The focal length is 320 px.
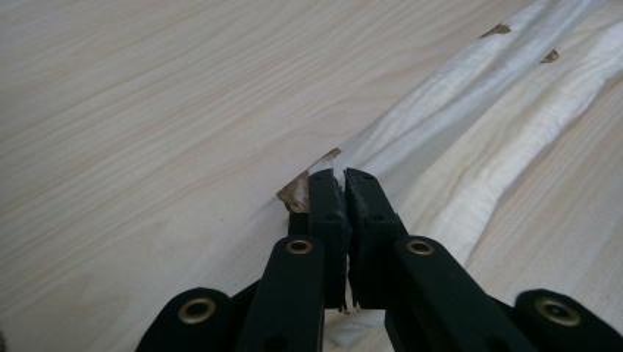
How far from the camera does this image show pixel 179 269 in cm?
14.9

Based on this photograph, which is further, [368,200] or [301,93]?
[301,93]

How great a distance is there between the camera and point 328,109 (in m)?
0.20

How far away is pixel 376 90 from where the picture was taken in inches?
8.12

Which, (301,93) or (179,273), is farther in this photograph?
(301,93)

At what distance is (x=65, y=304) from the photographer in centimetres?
14.2

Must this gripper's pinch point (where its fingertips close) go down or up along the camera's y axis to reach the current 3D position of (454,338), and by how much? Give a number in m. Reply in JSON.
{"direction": "down", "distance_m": 0.017}

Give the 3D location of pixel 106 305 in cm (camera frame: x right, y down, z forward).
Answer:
(-9.2, 5.8, 14.2)

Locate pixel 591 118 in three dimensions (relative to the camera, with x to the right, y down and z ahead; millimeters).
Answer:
(170, -35, 192)

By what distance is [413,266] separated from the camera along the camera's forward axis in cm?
6.7

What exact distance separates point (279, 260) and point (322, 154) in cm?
11.7

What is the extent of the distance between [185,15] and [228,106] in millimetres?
109

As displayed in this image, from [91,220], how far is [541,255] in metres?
0.22

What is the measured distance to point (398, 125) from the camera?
0.19 m

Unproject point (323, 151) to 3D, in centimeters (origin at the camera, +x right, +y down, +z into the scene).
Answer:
(0.7, -1.4, 18.2)

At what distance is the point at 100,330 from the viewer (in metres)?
0.14

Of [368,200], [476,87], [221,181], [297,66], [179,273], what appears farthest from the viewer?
[297,66]

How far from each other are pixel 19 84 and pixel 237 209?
0.605 ft

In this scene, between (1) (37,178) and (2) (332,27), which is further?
(2) (332,27)

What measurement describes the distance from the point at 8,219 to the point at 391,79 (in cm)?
23.2

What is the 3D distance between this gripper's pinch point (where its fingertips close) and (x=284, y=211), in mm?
56

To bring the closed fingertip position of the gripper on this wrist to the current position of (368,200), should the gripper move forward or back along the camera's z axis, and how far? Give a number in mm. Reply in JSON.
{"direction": "back", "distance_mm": 24}

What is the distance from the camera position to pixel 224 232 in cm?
15.8

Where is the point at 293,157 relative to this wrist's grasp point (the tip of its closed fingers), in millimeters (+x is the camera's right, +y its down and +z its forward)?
(-20, -18, 67)

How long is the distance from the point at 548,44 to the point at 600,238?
0.14m

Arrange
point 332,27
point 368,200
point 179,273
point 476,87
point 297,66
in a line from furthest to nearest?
point 332,27
point 297,66
point 476,87
point 179,273
point 368,200

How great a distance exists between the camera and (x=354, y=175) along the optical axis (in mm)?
116
